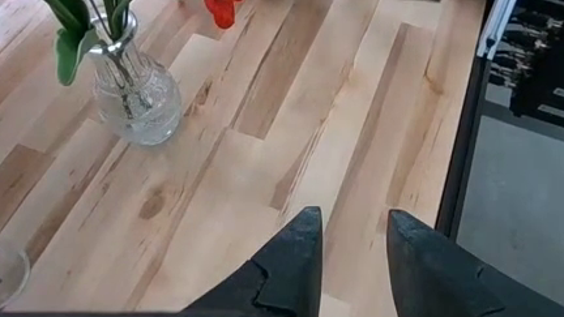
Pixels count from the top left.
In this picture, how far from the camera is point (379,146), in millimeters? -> 426
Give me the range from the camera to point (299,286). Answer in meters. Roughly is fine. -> 0.07
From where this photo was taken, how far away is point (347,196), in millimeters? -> 401
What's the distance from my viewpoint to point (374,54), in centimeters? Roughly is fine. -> 48
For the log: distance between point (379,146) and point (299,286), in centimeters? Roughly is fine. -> 37
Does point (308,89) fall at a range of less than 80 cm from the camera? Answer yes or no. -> yes
